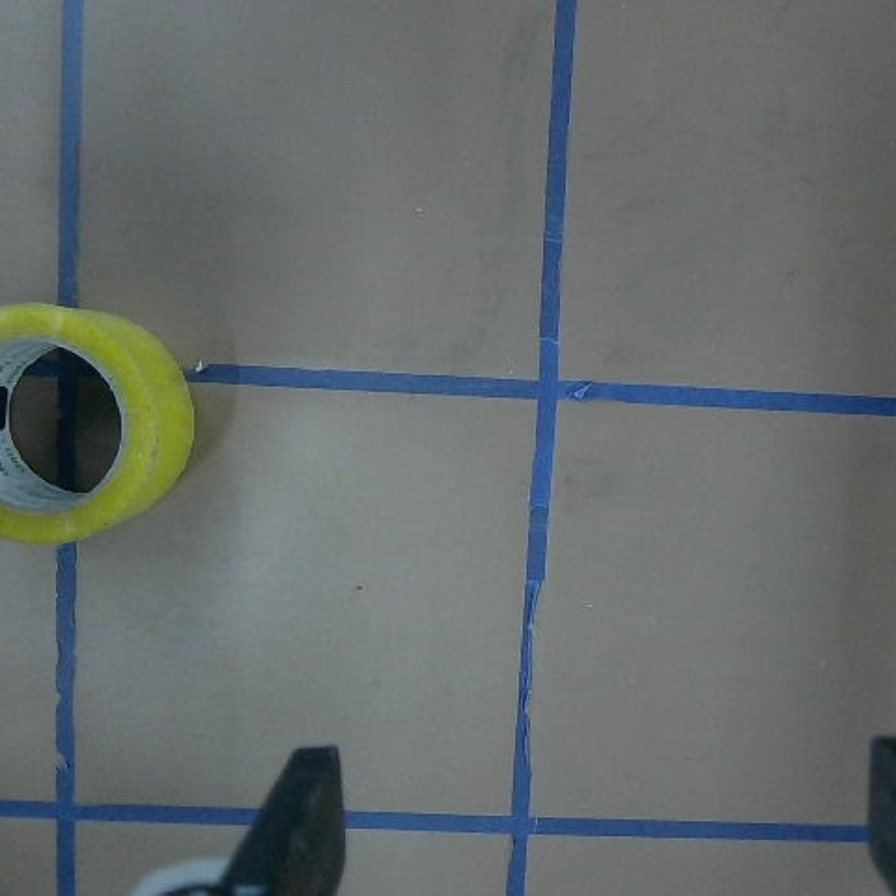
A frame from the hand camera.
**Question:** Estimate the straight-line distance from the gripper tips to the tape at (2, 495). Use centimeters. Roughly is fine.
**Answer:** Around 36 cm

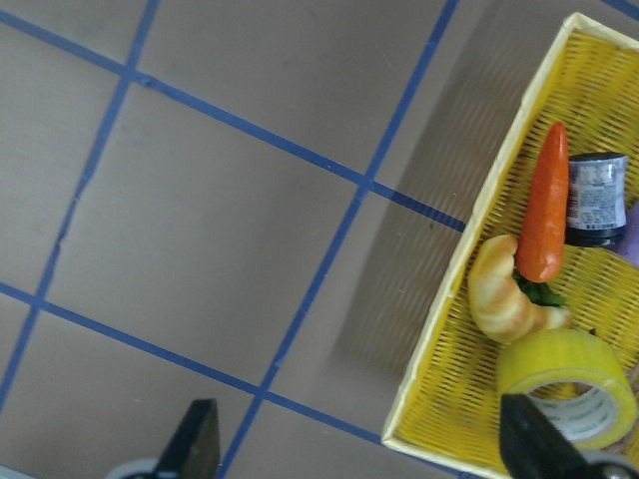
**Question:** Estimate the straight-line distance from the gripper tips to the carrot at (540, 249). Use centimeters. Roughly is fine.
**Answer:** Around 31 cm

